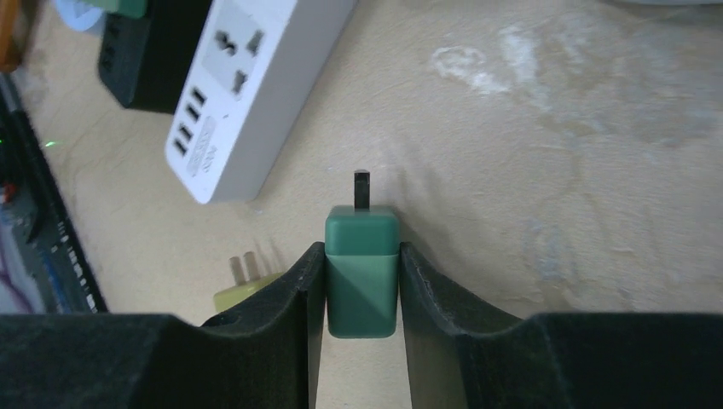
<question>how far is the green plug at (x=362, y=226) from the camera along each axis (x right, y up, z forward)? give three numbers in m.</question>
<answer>(-0.002, -0.005, 0.132)</answer>
